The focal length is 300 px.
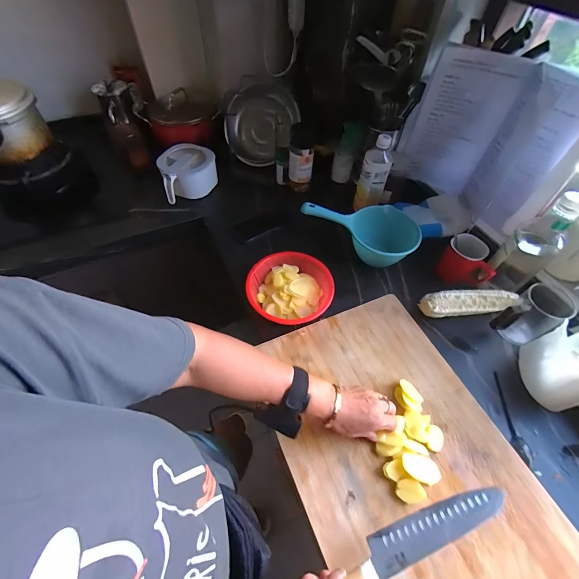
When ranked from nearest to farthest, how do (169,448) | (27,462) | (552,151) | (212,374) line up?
(27,462)
(169,448)
(212,374)
(552,151)

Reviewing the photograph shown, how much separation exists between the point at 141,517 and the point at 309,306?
46.1 cm

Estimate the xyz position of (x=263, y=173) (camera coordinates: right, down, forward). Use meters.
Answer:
(-0.077, -0.341, 0.897)

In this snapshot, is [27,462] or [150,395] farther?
[150,395]

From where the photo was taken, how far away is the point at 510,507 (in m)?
0.445

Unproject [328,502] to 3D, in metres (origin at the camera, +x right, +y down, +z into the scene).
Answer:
(0.057, 0.312, 0.445)

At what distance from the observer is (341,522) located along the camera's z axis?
43.1 centimetres

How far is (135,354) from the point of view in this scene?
0.882 feet

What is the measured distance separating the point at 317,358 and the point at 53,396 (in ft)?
1.406

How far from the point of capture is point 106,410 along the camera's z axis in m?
0.244

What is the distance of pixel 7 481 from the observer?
16.5 centimetres

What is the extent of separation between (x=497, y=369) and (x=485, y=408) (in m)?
0.093

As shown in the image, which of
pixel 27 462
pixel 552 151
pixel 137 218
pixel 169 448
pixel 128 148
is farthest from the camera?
pixel 128 148

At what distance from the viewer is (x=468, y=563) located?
15.93 inches

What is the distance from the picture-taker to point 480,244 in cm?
64.3

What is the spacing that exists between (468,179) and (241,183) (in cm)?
60.9

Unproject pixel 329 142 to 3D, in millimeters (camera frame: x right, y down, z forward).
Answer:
(119, -435, 897)

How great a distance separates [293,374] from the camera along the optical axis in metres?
0.414

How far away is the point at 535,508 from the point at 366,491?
24.7 centimetres

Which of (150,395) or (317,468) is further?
(317,468)

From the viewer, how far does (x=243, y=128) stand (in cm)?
89.4

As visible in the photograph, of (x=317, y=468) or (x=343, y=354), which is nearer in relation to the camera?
(x=317, y=468)

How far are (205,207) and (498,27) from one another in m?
0.790
